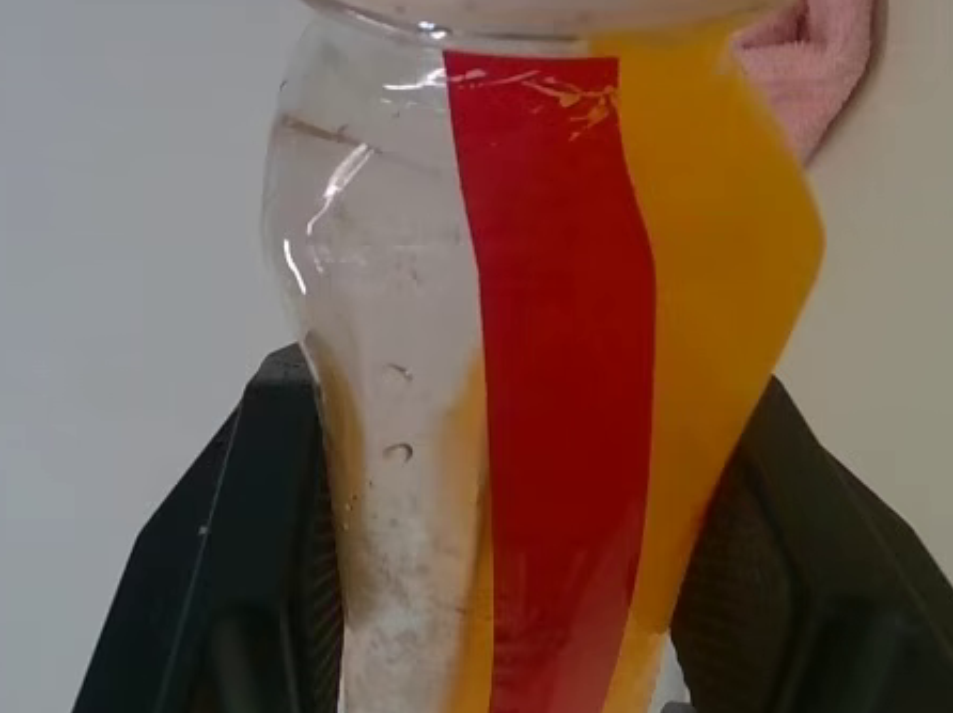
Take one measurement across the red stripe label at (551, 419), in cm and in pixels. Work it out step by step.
True size ≈ 1.2 cm
Edges: (488, 422), (650, 415)
Size in pixels = √((650 - 488)² + (422 - 415)²) = 162 px
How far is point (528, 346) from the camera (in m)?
0.062
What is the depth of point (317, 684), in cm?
7.1
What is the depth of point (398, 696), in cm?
8.1
